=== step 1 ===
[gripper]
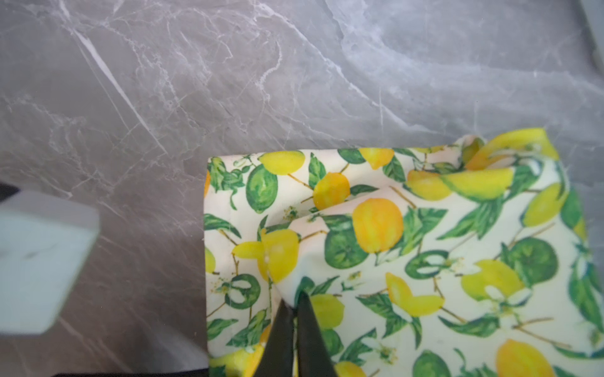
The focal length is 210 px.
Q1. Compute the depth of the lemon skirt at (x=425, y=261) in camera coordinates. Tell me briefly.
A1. 10.1 centimetres.

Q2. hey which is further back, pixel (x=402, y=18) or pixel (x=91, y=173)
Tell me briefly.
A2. Pixel (x=402, y=18) is further.

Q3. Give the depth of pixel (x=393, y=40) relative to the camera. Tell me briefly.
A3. Depth: 16.9 centimetres.

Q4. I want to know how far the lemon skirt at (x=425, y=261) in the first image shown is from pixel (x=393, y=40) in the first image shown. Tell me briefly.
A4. Looks like 15.7 centimetres.

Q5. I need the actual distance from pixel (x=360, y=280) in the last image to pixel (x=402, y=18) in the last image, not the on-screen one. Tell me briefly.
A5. Approximately 19.3 centimetres.

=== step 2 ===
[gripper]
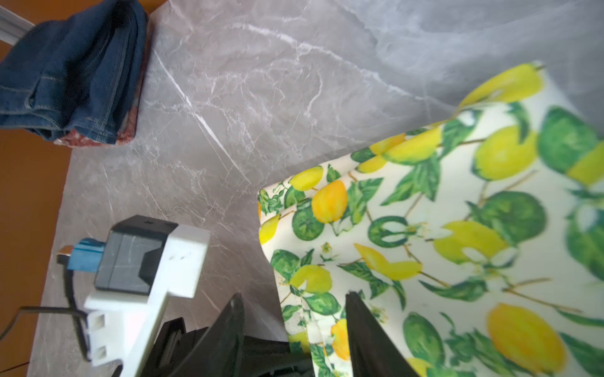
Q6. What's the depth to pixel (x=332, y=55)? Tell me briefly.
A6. I'd say 19.2 centimetres.

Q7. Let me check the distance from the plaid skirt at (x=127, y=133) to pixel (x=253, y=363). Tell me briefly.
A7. The distance is about 35.5 centimetres.

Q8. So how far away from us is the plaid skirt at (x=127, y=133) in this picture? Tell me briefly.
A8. Roughly 33.0 centimetres from the viewpoint.

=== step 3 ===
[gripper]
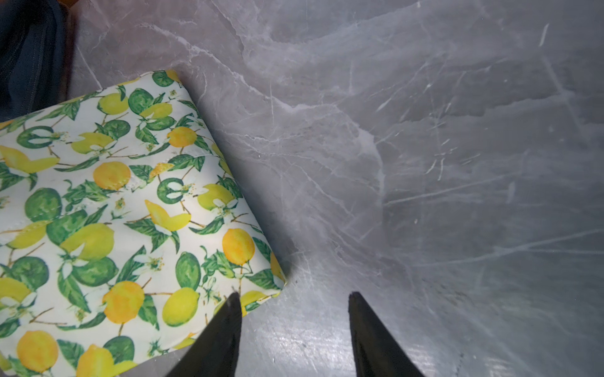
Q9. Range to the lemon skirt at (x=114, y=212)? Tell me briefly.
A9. Depth: 15.8 centimetres.

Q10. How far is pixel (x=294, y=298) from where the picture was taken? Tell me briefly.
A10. 16.1 centimetres from the camera.

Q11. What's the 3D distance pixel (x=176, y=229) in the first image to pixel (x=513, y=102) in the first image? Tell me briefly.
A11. Just about 25.6 centimetres.

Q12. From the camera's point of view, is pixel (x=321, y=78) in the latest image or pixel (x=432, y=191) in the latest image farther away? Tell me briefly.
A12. My answer is pixel (x=321, y=78) in the latest image.

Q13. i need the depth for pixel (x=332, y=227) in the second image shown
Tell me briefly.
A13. Roughly 10.9 centimetres from the viewpoint.

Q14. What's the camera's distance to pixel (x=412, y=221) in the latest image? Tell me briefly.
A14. About 13.5 centimetres.

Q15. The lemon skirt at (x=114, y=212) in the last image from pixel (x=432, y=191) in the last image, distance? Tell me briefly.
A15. Roughly 22.2 centimetres.

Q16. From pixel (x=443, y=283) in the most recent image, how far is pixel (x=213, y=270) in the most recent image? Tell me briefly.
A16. Looks like 14.6 centimetres.

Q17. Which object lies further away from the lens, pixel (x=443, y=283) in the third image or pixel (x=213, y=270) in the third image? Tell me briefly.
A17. Pixel (x=213, y=270) in the third image, I'd say.

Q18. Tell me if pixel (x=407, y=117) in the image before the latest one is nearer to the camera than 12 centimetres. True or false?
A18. false

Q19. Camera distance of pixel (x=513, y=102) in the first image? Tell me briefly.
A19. Pixel (x=513, y=102) in the first image sits about 15.6 centimetres away.

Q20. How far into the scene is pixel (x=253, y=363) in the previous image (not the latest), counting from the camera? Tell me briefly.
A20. 12.7 centimetres.

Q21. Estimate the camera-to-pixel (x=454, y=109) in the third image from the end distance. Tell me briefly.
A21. Its depth is about 15.6 centimetres.

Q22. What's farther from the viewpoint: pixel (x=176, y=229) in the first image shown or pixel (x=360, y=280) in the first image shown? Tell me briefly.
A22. I'd go with pixel (x=176, y=229) in the first image shown.

